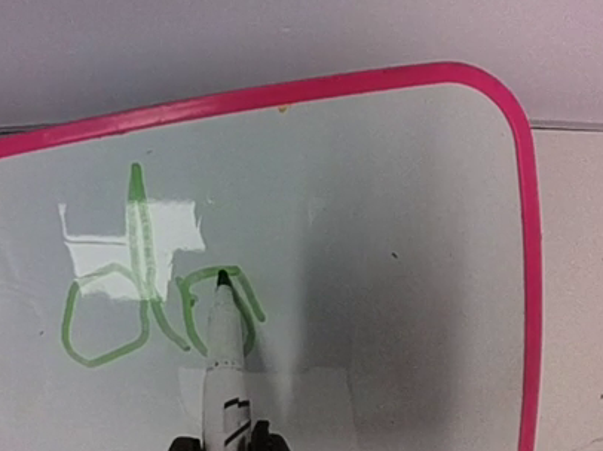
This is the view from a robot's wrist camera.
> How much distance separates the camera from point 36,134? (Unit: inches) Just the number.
5.3
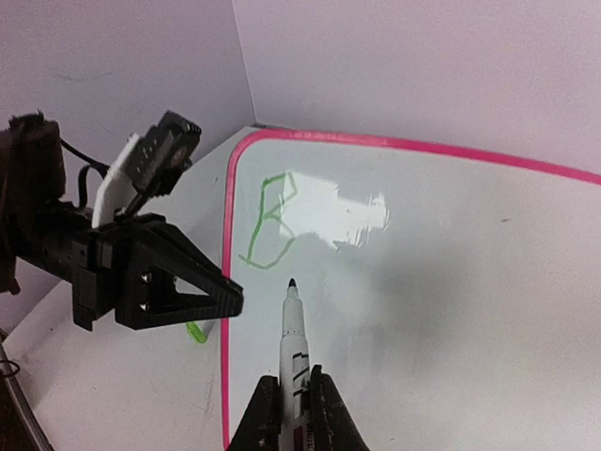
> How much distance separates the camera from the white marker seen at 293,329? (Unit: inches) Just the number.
4.5
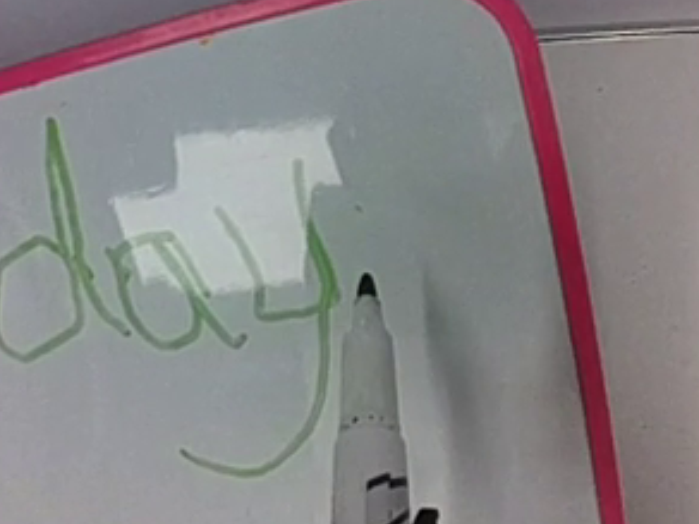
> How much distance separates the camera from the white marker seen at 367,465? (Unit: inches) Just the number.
4.1
